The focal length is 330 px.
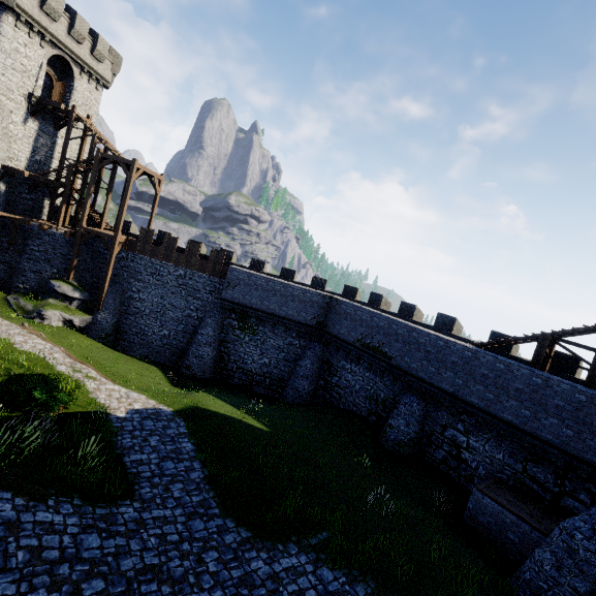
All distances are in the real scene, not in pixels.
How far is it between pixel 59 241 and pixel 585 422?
3400 centimetres

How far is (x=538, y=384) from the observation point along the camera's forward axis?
14295mm

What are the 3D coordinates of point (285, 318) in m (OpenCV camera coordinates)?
(-0.91, 1.54, 24.99)

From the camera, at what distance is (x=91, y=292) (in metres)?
26.6

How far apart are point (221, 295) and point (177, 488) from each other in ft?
52.1

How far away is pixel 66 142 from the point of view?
89.4ft

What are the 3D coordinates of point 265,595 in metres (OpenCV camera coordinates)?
(-0.78, 7.35, 8.36)

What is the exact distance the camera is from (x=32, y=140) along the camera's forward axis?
88.6ft

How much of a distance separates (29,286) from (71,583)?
83.2ft

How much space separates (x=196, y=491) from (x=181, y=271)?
18222 mm

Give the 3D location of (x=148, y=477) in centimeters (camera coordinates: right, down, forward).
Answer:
(-494, 593, 1111)

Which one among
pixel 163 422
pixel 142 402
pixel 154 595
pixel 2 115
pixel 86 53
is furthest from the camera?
pixel 86 53

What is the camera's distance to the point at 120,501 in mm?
9657

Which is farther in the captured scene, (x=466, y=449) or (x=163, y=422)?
(x=466, y=449)

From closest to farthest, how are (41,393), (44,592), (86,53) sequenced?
1. (44,592)
2. (41,393)
3. (86,53)

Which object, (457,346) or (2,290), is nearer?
(457,346)

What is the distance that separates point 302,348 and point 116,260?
16.5m

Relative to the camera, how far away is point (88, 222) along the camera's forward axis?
29.2 m

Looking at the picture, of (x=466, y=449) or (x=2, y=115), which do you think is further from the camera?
(x=2, y=115)

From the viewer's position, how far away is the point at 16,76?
2434 centimetres

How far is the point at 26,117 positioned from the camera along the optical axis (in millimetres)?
25940

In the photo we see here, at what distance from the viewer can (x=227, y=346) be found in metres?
26.2

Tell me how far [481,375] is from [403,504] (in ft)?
22.9
